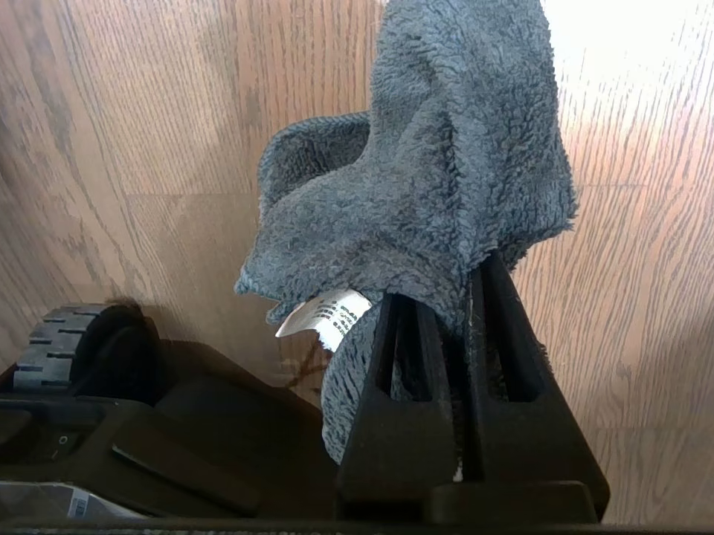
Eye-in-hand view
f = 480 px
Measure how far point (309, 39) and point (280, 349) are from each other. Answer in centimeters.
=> 32.7 cm
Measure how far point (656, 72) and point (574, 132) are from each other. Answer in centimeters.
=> 8.1 cm
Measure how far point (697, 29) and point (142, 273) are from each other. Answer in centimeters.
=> 57.3 cm
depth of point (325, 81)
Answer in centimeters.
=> 42.2 cm
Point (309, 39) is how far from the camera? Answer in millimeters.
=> 408 mm
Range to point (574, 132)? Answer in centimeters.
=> 41.0 cm
